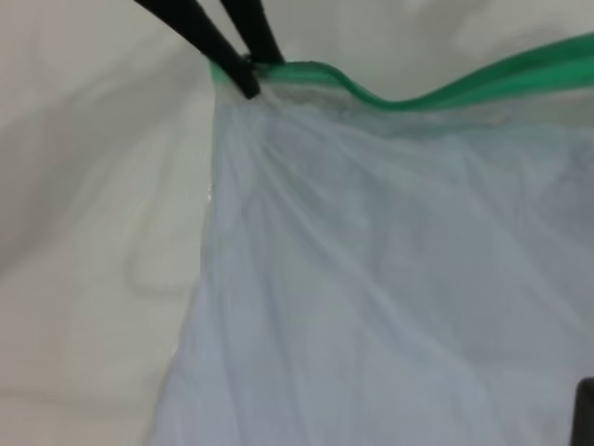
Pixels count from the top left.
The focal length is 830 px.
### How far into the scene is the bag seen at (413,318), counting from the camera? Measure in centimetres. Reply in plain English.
The estimated depth of the bag seen at (413,318) from the camera is 33.5 cm.

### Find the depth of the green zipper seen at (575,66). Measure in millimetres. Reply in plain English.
From the lens, the green zipper seen at (575,66) is about 341 mm away.

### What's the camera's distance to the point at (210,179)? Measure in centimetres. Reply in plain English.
The point at (210,179) sits 42.4 cm from the camera.

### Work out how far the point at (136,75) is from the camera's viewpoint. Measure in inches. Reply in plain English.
The camera sees the point at (136,75) at a depth of 19.4 in.

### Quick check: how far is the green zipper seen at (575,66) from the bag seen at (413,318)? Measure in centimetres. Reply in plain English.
The estimated distance from the bag seen at (413,318) to the green zipper seen at (575,66) is 12.4 cm.

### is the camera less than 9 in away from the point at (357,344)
No.

